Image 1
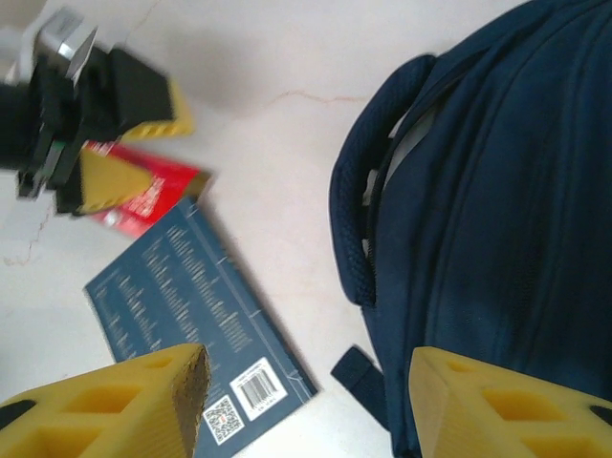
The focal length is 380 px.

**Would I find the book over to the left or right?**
left

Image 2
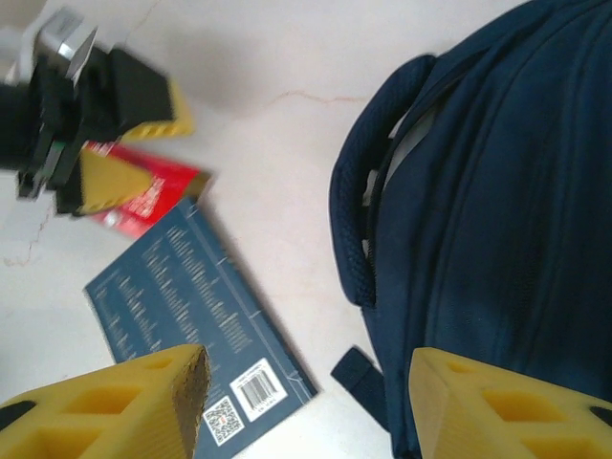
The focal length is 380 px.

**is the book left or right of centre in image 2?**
left

